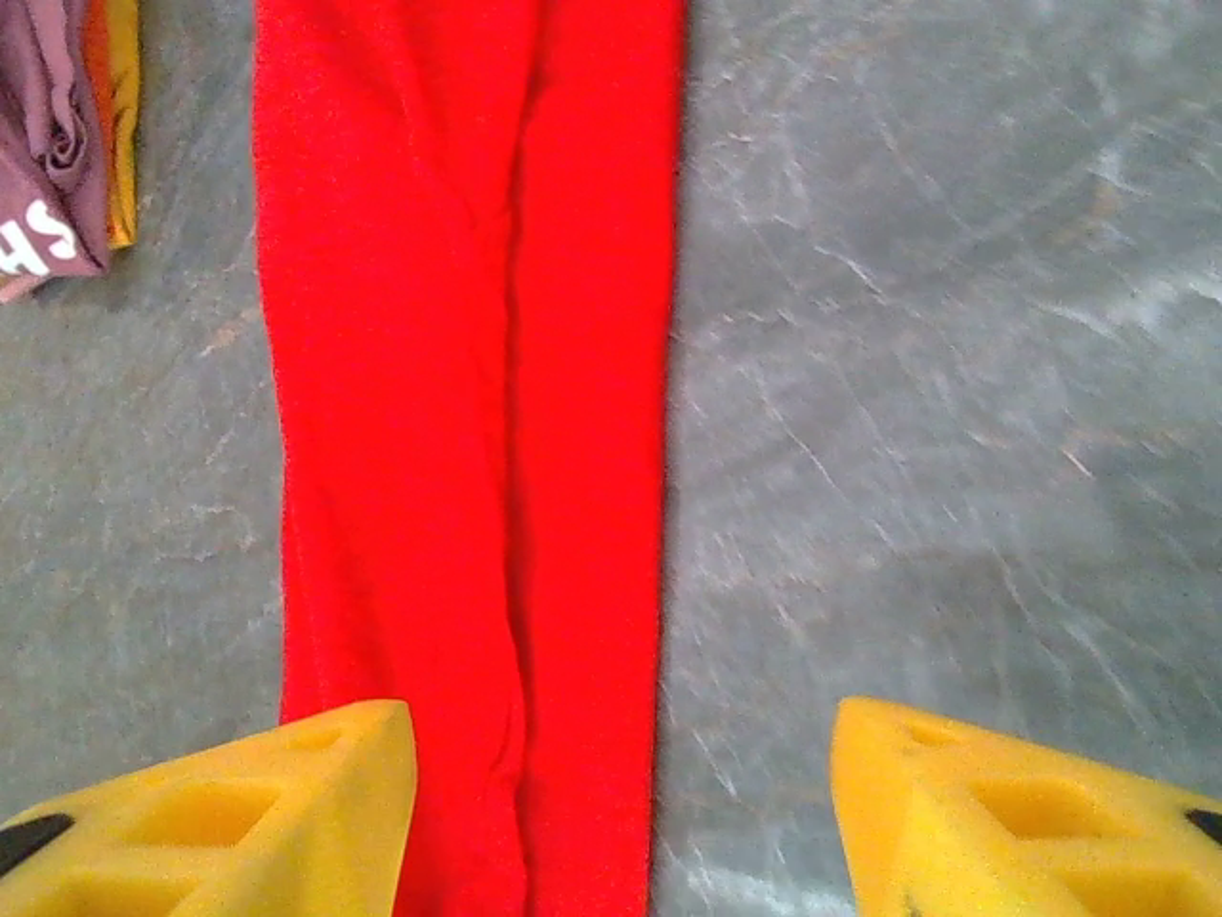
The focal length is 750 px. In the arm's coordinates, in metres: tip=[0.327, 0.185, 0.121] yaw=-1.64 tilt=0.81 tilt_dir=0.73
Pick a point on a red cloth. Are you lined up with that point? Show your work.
Red cloth: pixel (464, 157)
Going straight down, the gripper lands at: (885, 625)
Error right in the image ≈ -0.120 m
Error up in the image ≈ 0.140 m
Image right, in the arm's axes = (cos(yaw), sin(yaw)) = (cos(-1.64), sin(-1.64)) = (-0.069, -0.998)
Image up, in the arm's axes = (-sin(yaw), cos(yaw)) = (0.998, -0.069)
Move = error right × image right + error up × image up = -0.120 × (-0.069, -0.998) + 0.140 × (0.998, -0.069) = (0.148, 0.110) m
Target = tip + move = (0.327, 0.185) + (0.148, 0.110) = (0.475, 0.295) m
Distance to move = √(0.148² + 0.110²) = 0.184 m
Lined up (within 0.02 m)? 0.184 ≥ 0.02, so no
